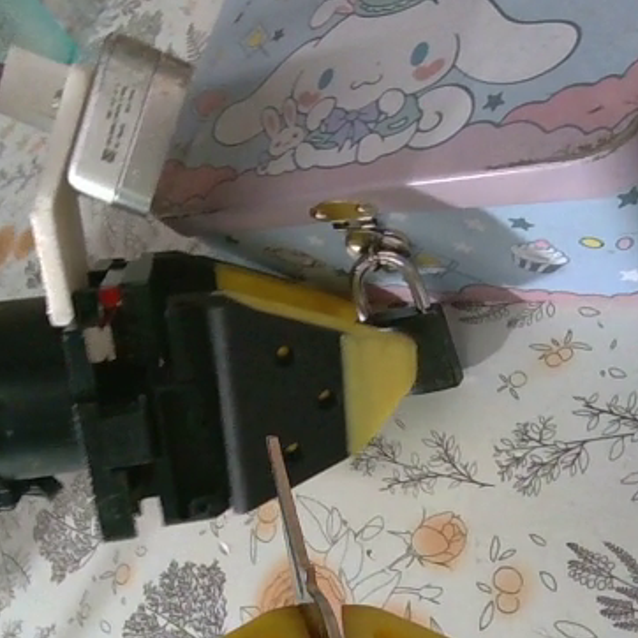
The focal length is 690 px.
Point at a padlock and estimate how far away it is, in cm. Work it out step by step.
Location: (422, 321)
Edge pixels: (364, 256), (450, 388)
Span in pixels = √((450 - 364)² + (388 - 256)²) = 158 px
Real span ≈ 5.2 cm
Depth = focal length · real span / span in pixels = 690 · 5.2 / 158 = 22.7 cm
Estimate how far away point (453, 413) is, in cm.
23.4
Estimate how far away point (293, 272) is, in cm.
25.5
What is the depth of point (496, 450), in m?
0.22
